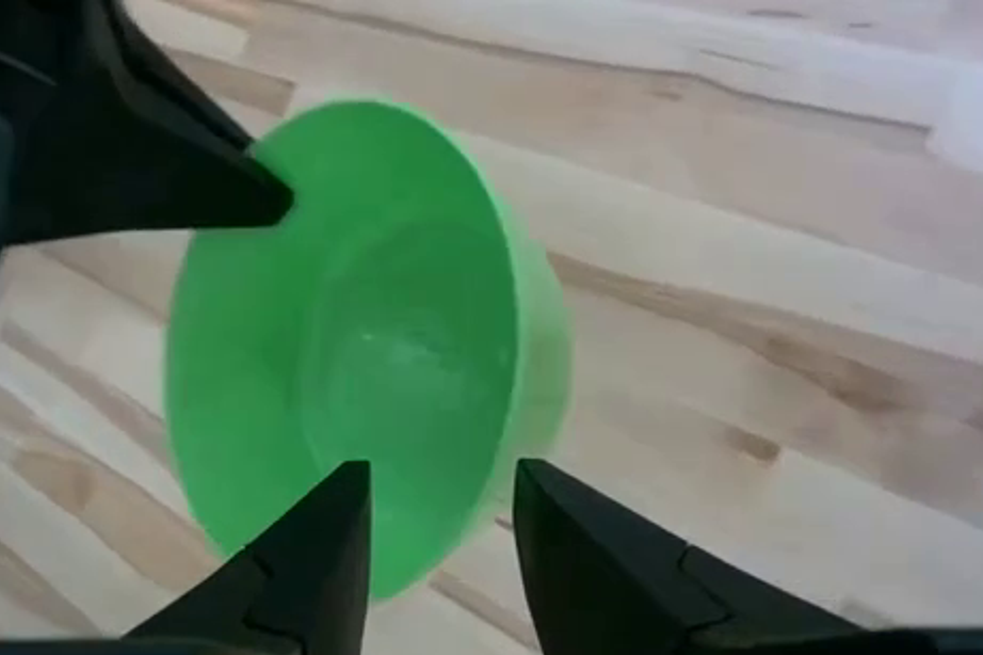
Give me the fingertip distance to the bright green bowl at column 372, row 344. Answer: around 10.8 centimetres
